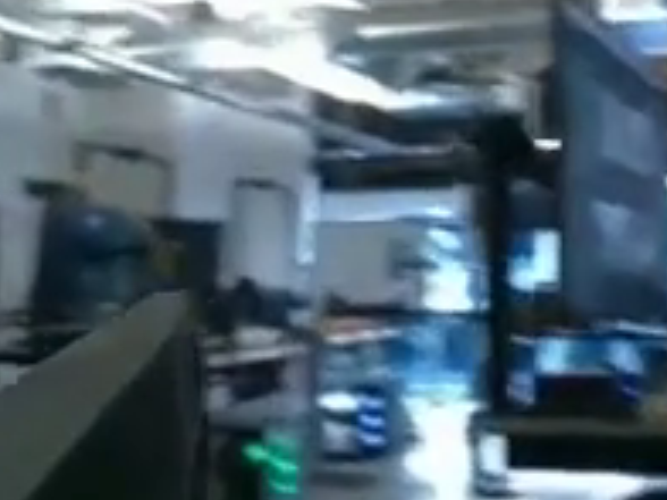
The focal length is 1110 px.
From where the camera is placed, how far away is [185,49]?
16.964 feet

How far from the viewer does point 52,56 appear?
514.6 centimetres

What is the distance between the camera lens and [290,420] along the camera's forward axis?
16.735ft

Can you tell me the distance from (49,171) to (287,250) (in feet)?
3.832

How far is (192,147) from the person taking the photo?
5181mm

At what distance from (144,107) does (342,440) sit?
1.800 metres

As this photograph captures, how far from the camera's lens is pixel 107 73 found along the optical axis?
17.013 feet

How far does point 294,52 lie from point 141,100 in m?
0.755

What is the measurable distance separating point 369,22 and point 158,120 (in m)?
1.102

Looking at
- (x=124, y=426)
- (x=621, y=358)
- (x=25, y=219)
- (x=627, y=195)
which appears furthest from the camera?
(x=25, y=219)

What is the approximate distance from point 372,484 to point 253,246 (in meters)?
1.297

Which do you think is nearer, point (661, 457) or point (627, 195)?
point (661, 457)

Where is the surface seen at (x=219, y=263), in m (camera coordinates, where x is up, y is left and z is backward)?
(-0.055, 0.521, -5.093)

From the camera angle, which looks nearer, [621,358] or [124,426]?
[124,426]

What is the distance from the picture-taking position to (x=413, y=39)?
5.044m

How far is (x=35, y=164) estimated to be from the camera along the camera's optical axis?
5.156 metres

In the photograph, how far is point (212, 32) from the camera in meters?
5.188

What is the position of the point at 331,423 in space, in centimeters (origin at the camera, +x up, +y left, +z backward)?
(-78.6, 0.7, -513.7)

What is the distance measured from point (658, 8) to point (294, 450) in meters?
2.497

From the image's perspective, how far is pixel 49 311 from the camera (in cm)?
459.1

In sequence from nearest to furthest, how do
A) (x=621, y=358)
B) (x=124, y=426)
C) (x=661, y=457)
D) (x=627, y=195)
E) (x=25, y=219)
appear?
1. (x=124, y=426)
2. (x=661, y=457)
3. (x=621, y=358)
4. (x=627, y=195)
5. (x=25, y=219)

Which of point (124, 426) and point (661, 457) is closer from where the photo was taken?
point (124, 426)

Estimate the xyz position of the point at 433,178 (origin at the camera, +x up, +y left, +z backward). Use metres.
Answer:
(0.345, -0.476, -5.232)
